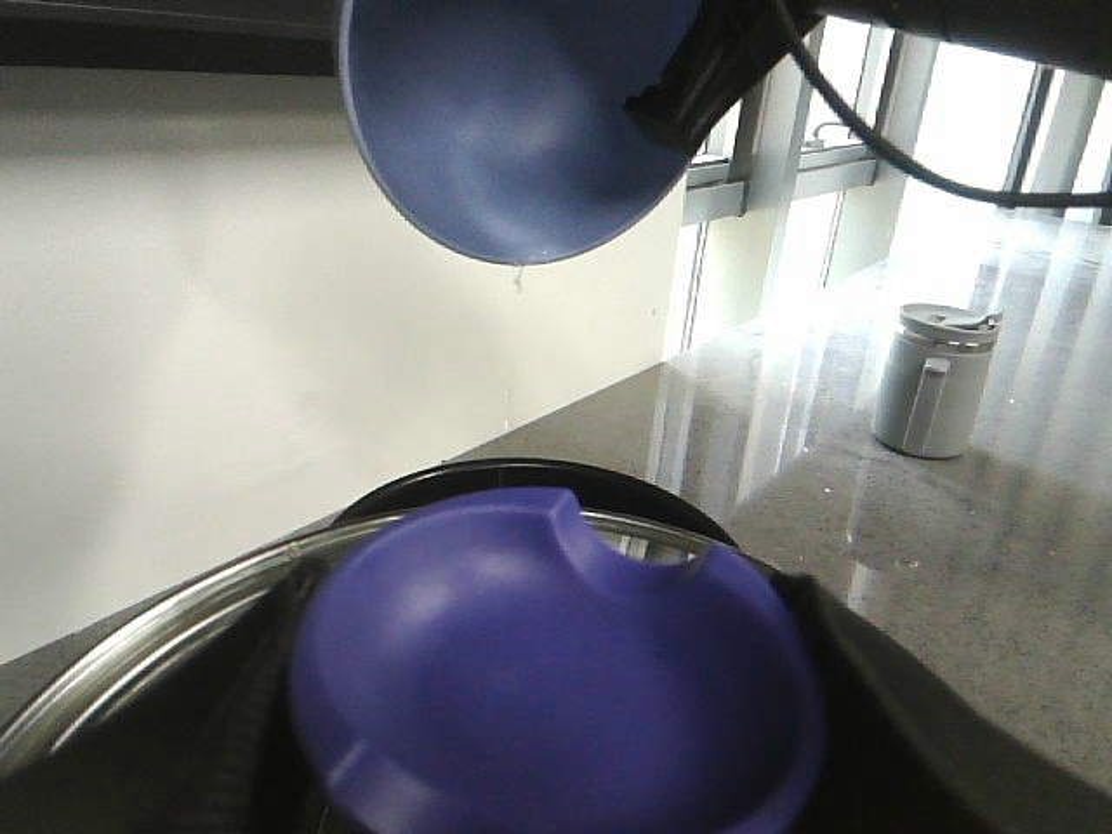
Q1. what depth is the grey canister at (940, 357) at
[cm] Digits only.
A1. 74

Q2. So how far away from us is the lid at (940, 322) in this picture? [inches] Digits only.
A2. 31

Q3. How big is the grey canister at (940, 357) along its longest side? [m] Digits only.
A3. 0.14

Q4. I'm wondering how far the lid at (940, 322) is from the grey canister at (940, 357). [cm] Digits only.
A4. 5

